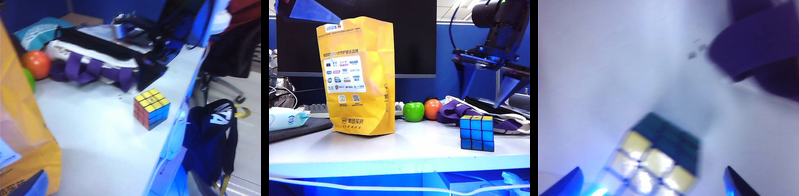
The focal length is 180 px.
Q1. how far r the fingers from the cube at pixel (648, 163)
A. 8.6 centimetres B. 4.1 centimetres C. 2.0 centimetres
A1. B.

